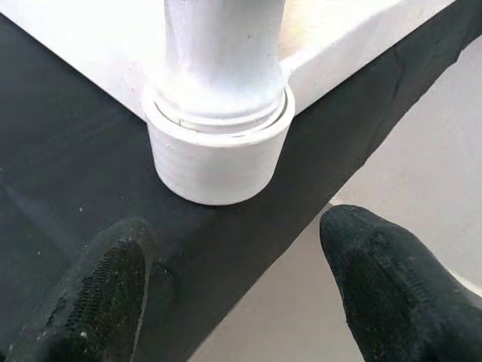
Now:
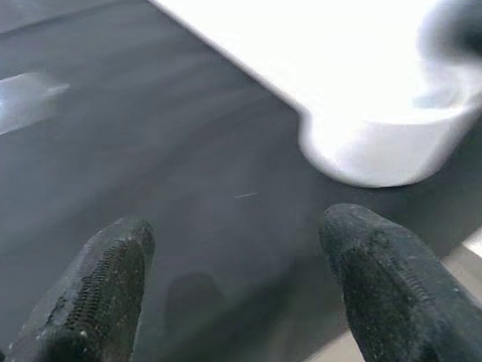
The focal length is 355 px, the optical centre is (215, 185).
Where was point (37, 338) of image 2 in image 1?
on the gripper
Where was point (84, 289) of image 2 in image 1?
on the gripper
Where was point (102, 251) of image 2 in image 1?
on the gripper
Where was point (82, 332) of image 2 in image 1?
on the gripper
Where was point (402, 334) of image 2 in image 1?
on the gripper
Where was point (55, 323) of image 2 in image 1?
on the gripper
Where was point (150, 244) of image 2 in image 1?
on the gripper
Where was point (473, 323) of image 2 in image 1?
on the gripper
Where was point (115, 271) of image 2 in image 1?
on the gripper
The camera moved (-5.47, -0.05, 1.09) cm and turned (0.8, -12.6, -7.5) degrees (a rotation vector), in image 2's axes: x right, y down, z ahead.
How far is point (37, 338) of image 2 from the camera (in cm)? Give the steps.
Match in image 1: it moves with the camera, so can't triangulate
Depth by eye ≈ 5.8 cm
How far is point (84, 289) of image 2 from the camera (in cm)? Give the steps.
Match in image 1: it moves with the camera, so can't triangulate
Depth by eye ≈ 6.6 cm
